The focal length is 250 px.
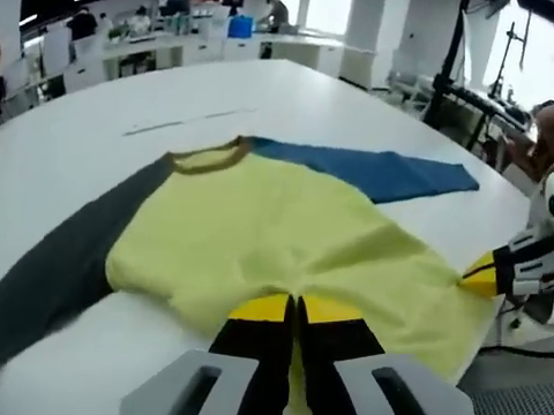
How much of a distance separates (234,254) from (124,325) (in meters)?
0.129

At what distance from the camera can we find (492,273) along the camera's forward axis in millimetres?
177

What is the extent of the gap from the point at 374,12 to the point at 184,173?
3.983m

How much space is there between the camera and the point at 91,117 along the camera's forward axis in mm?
462

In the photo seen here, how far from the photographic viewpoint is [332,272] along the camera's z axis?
22.7 centimetres

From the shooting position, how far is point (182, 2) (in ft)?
12.726

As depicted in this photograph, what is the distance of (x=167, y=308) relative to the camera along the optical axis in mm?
186

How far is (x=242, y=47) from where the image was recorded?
2001 millimetres

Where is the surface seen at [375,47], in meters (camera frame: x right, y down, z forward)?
(1.437, -2.368, 2.865)

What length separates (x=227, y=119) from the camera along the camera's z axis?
0.457 meters

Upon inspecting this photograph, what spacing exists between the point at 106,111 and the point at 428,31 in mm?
4607

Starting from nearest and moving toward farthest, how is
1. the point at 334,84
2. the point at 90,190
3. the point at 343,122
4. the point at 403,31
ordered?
the point at 90,190 < the point at 343,122 < the point at 334,84 < the point at 403,31

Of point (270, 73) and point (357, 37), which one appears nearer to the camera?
point (270, 73)

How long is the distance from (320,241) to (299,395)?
156mm

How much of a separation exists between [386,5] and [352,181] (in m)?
3.864

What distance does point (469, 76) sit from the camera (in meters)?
0.524

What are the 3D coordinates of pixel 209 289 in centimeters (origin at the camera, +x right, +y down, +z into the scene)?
(-5.6, 6.8, 19.0)

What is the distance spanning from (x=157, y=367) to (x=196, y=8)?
641.5cm

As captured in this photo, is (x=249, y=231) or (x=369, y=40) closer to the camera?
(x=249, y=231)

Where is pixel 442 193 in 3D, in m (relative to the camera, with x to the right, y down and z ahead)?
(0.270, -0.020, 0.336)

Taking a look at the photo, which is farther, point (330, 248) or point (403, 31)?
point (403, 31)

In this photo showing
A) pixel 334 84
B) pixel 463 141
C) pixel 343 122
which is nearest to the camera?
pixel 343 122

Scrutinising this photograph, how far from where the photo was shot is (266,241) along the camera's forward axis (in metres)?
0.248
